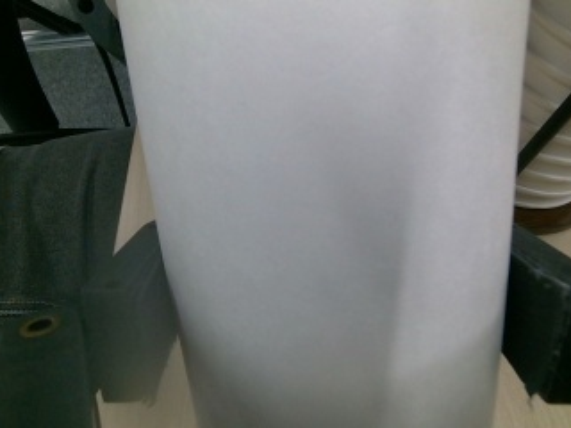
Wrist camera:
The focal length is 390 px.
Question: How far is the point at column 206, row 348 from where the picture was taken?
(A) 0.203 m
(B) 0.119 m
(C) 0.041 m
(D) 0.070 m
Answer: D

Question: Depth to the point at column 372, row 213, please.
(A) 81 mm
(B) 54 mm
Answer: B

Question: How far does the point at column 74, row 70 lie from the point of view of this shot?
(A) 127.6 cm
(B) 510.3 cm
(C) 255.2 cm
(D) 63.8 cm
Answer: A

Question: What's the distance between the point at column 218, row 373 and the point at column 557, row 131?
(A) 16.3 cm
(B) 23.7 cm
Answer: A

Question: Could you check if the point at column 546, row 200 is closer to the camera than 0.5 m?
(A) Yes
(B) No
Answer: A

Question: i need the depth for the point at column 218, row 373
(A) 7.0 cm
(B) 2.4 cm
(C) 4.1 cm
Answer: A

